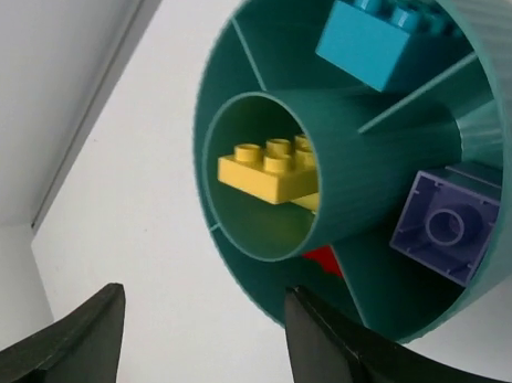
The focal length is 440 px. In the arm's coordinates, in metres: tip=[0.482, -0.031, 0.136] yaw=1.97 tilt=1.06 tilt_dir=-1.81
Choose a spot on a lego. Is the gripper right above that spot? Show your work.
Lego: at (415, 40)
Spot straight below the gripper: (267, 271)
Gap right in the image ≈ 0.030 m
Gap up in the image ≈ 0.081 m
Image right, in the arm's axes = (cos(yaw), sin(yaw)) = (cos(1.97), sin(1.97)) = (-0.389, 0.921)
Image up, in the arm's axes = (-sin(yaw), cos(yaw)) = (-0.921, -0.389)
Move = gap right × image right + gap up × image up = 0.030 × (-0.389, 0.921) + 0.081 × (-0.921, -0.389) = (-0.086, -0.004) m
Goal = tip + move = (0.482, -0.031) + (-0.086, -0.004) = (0.396, -0.035) m
Distance to move = √((-0.086)² + (-0.004)²) = 0.086 m
Lined up (within 0.02 m)? 0.086 ≥ 0.02, so no
